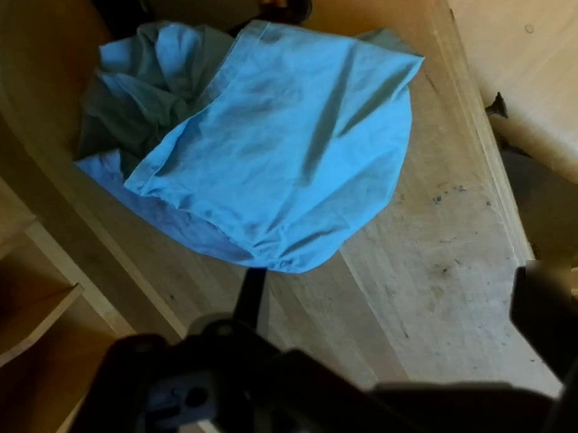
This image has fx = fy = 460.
- Give me the width of the cloth, please. Measure in centimetres.
- 32.0 centimetres.
- The cloth — depth? Measure in centimetres.
- 37.1 centimetres.
